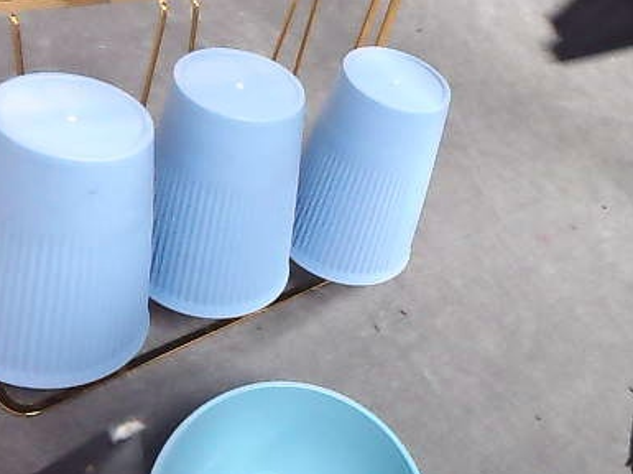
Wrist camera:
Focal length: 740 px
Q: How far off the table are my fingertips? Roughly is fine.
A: 10 inches.
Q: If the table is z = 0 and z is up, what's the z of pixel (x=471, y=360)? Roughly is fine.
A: 0 inches.
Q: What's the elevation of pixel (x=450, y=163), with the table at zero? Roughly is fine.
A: 0 inches.
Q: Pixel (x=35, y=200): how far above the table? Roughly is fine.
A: 5 inches.
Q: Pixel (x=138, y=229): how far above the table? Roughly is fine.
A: 4 inches.
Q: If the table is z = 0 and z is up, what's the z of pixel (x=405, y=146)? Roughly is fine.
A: 5 inches.
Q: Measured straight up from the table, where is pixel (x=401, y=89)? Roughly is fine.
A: 6 inches.
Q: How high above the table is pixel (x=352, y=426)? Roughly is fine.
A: 2 inches.
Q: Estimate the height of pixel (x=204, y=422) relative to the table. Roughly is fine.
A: 2 inches.
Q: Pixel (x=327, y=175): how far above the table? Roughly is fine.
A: 4 inches.
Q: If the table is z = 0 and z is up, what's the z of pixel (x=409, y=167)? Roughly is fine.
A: 5 inches.
